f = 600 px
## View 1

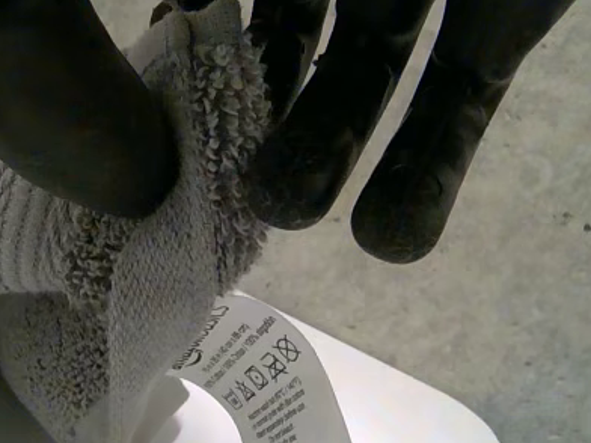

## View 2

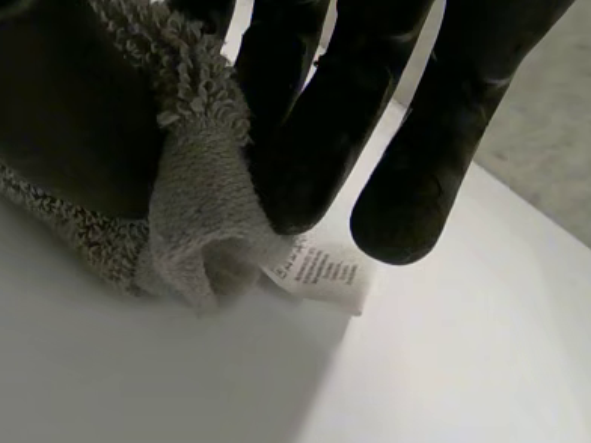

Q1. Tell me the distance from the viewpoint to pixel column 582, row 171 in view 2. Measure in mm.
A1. The z-distance from the camera to pixel column 582, row 171 in view 2 is 572 mm.

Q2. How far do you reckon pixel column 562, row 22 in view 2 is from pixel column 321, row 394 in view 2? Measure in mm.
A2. The Euclidean distance from pixel column 562, row 22 in view 2 to pixel column 321, row 394 in view 2 measures 493 mm.

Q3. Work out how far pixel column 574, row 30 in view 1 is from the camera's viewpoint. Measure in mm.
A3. The distance from the camera to pixel column 574, row 30 in view 1 is 580 mm.

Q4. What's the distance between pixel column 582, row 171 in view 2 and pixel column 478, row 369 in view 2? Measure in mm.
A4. The distance separating pixel column 582, row 171 in view 2 and pixel column 478, row 369 in view 2 is roughly 419 mm.

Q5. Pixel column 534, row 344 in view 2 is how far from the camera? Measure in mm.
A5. Along the camera's viewing axis, pixel column 534, row 344 in view 2 is 266 mm out.

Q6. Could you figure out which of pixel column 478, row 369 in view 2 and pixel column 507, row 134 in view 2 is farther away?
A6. Of the two, pixel column 478, row 369 in view 2 and pixel column 507, row 134 in view 2, the farther is pixel column 507, row 134 in view 2.

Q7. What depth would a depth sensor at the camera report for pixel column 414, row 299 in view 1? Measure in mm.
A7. Pixel column 414, row 299 in view 1 is at a depth of 618 mm.

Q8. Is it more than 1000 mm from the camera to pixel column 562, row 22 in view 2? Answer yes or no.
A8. no

